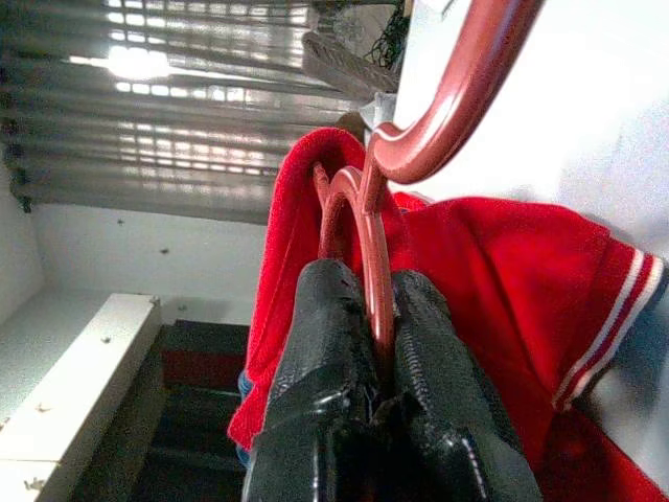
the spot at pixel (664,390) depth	5.2 inches
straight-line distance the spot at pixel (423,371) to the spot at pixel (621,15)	7.0 inches
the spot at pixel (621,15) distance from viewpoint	6.3 inches
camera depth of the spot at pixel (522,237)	6.0 inches
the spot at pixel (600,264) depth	5.5 inches
